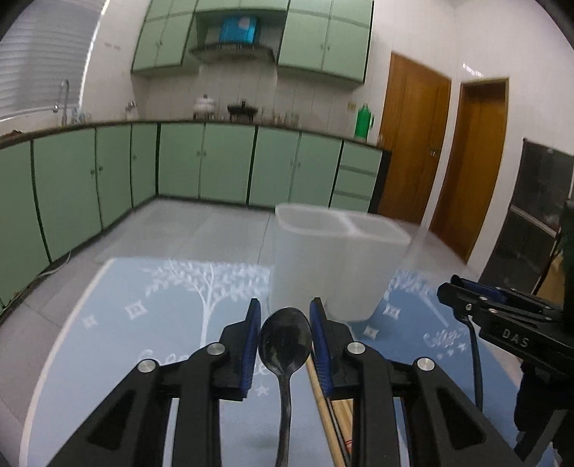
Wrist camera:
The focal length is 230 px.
farther one between the spot at <108, 355> and the spot at <472, 255> = The spot at <472, 255>
farther one between the spot at <368, 239> and the spot at <228, 164> = The spot at <228, 164>
farther one between the spot at <310, 181> and the spot at <292, 215> = The spot at <310, 181>
